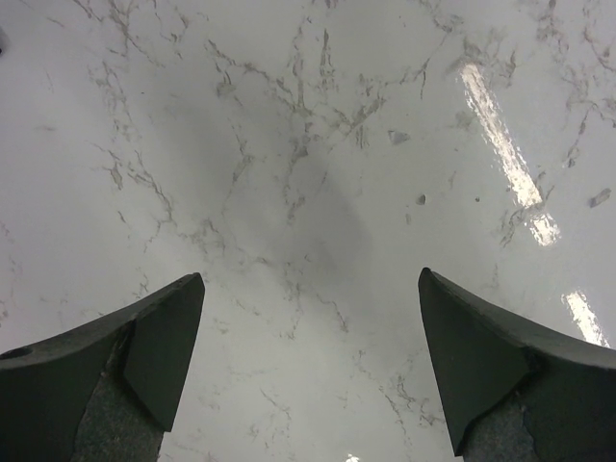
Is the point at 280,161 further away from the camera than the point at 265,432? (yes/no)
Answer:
No.
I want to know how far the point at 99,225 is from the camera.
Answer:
20.4 cm.
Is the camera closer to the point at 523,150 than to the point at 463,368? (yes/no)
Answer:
No.
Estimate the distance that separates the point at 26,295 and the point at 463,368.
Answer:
24.1 cm.
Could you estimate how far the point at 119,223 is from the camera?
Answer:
20.3 cm.
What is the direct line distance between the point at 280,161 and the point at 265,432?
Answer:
17.5 cm.
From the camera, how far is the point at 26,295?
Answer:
22.0 cm.
